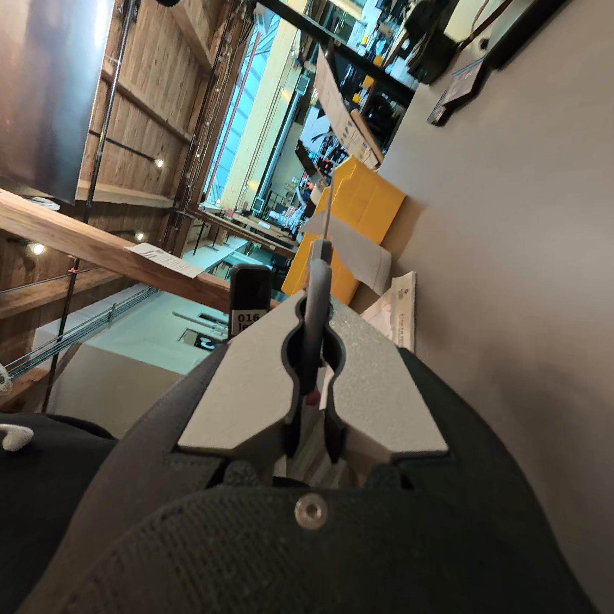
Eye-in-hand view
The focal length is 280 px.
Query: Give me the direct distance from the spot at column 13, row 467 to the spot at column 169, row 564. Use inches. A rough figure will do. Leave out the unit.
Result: 13
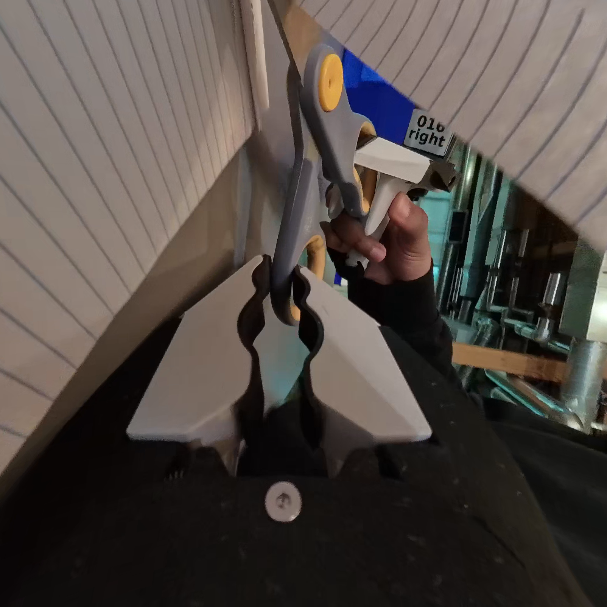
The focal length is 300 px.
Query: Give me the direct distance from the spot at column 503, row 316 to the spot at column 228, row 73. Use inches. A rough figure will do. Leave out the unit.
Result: 182
